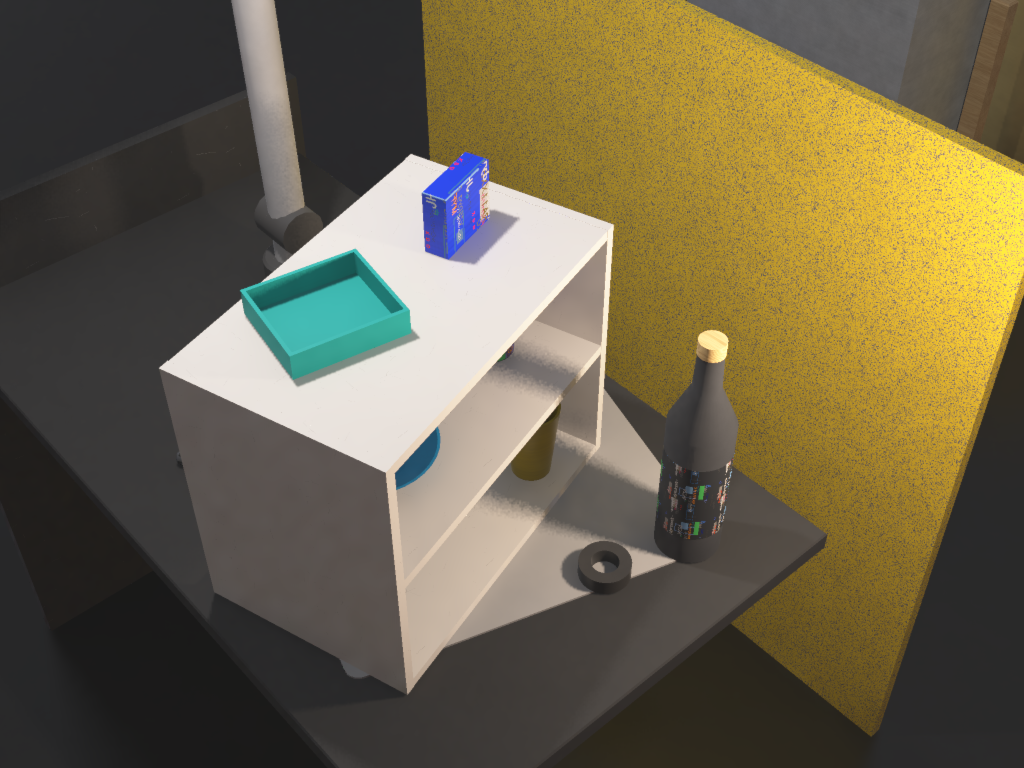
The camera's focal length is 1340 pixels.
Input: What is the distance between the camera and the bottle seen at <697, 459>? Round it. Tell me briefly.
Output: 140 centimetres or so.
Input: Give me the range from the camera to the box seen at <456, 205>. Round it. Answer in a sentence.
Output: I'd say 135 centimetres.
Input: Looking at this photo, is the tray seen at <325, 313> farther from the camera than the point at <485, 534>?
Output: No
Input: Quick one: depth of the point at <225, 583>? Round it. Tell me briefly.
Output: About 146 centimetres.
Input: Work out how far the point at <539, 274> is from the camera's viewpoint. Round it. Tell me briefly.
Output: Approximately 136 centimetres.
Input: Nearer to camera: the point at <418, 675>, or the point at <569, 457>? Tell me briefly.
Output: The point at <418, 675>, it seems.
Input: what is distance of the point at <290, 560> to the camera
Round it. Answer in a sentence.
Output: It's 135 centimetres away.
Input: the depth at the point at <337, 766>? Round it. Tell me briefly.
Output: 133 centimetres from the camera.
